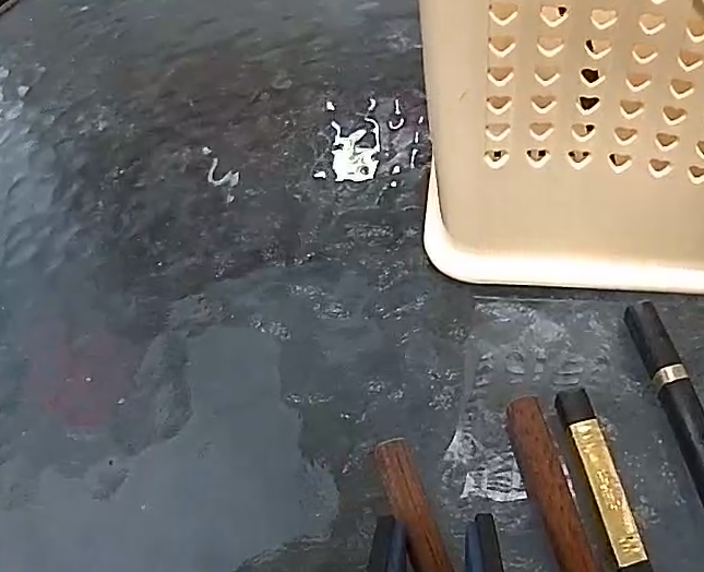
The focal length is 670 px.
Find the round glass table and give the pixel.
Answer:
[93,307]

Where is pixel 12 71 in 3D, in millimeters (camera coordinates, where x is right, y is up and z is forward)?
(-168, 108, 287)

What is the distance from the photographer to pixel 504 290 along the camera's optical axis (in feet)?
0.54

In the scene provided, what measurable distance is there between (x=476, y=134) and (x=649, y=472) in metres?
0.08

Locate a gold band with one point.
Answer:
(606, 492)

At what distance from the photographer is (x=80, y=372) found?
16.6 cm

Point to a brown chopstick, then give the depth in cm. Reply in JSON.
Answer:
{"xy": [551, 492], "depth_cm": 12.3}

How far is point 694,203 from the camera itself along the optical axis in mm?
135

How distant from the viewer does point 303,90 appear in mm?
233

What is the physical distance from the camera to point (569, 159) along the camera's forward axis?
0.13m

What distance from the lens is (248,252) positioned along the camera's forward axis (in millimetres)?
184

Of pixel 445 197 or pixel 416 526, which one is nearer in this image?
pixel 416 526

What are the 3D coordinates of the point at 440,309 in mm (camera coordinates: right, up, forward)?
(22, -6, 163)

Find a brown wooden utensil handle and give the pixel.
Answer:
(415,520)

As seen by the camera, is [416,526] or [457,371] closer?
[416,526]

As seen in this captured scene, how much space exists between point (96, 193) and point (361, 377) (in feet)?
0.39

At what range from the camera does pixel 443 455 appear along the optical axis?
138 millimetres

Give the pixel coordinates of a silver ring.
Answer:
[670, 373]

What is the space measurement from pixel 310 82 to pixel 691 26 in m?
0.15

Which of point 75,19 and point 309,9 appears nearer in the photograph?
point 309,9

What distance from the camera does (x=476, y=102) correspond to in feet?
0.41

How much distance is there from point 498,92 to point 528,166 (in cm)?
2.1
